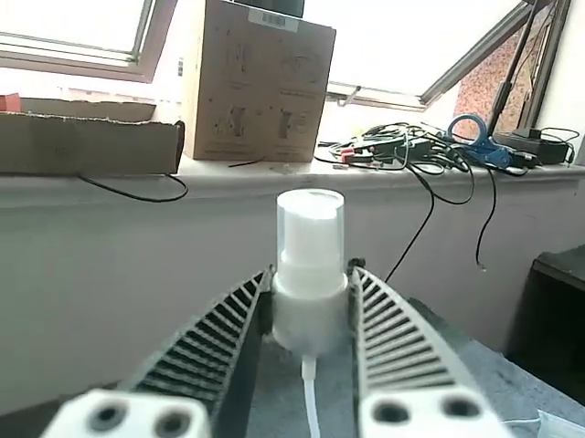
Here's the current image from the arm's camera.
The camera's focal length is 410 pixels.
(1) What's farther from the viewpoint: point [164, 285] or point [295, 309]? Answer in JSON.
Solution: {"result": "point [164, 285]"}
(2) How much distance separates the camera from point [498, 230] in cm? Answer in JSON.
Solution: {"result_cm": 95.1}
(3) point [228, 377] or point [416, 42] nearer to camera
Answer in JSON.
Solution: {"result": "point [228, 377]"}
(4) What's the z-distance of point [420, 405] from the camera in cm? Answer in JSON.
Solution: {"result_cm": 7.5}
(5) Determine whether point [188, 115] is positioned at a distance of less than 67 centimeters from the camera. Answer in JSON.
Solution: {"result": true}
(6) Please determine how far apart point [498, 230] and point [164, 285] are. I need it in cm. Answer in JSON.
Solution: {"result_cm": 77.4}
